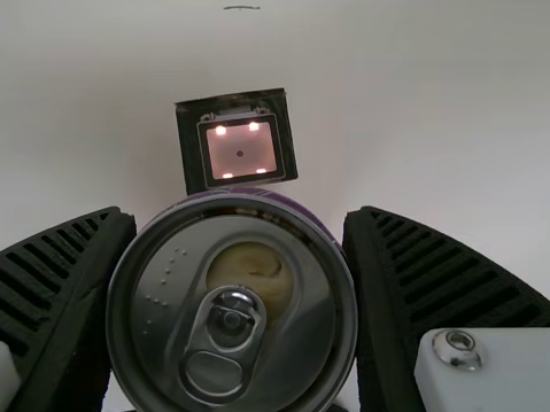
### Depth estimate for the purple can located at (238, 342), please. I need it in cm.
Around 10.0 centimeters.

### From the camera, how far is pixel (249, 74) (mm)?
It's roughly 282 millimeters from the lens.

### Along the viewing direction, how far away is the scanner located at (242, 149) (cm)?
28.2 centimeters.

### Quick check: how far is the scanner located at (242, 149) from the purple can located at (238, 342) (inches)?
I'd say 7.6 inches.

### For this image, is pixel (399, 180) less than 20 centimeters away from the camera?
no

